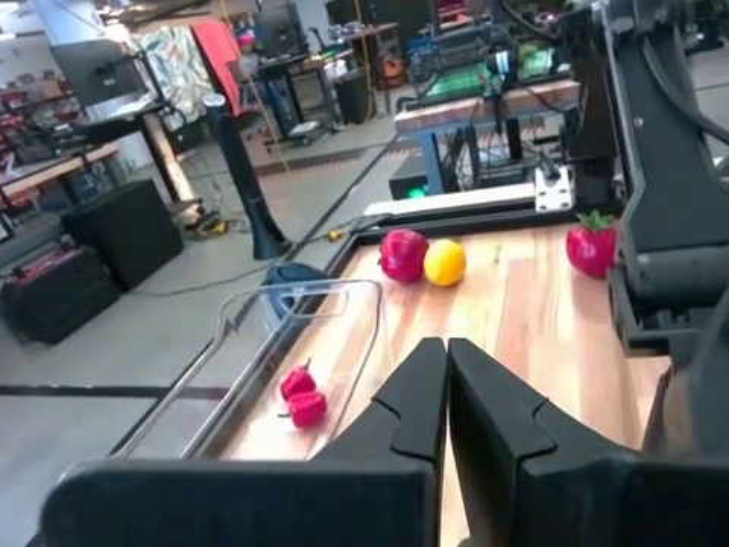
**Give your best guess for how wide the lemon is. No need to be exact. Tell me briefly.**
The lemon: about 5 cm.

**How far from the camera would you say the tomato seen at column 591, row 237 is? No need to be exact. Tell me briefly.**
53 cm from the camera.

